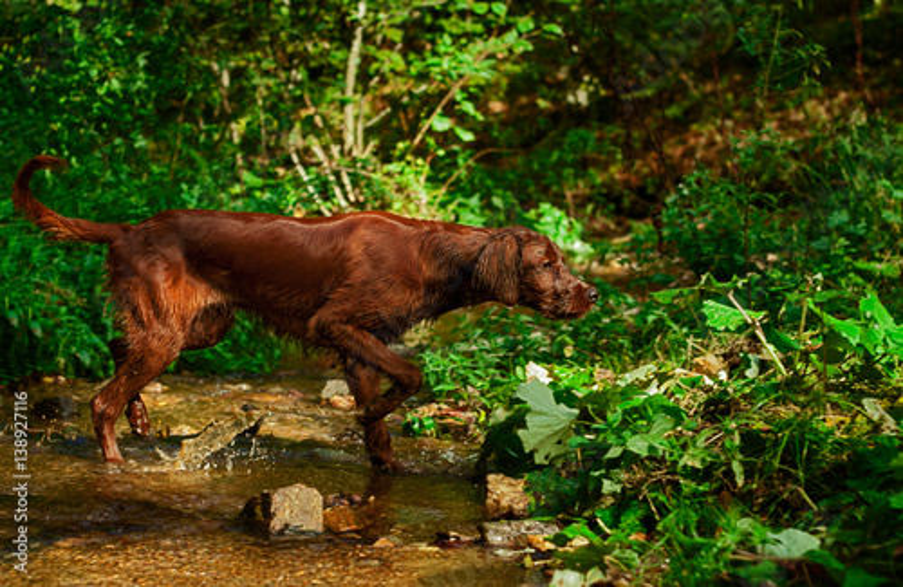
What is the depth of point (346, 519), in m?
3.258
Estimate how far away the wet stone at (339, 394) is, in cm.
534.4
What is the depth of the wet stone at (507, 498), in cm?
330.7
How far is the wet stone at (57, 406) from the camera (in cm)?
475.8
